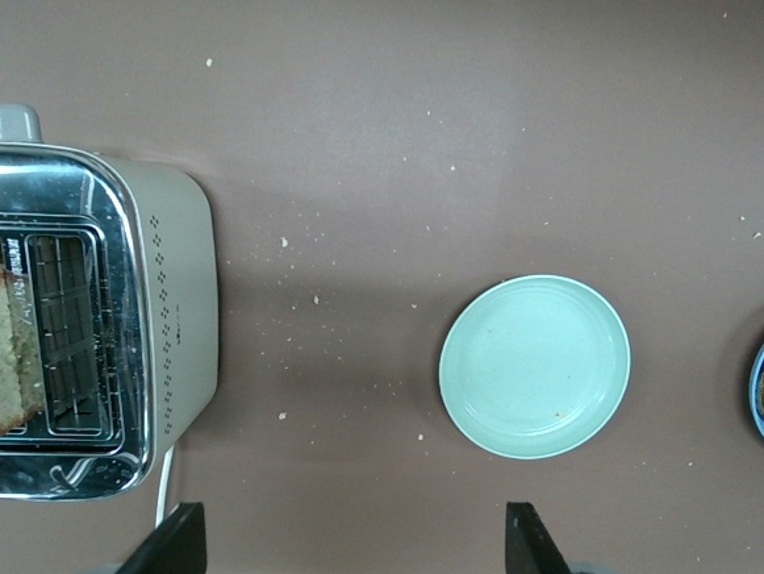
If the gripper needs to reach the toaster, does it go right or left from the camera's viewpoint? left
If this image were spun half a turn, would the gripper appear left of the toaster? yes
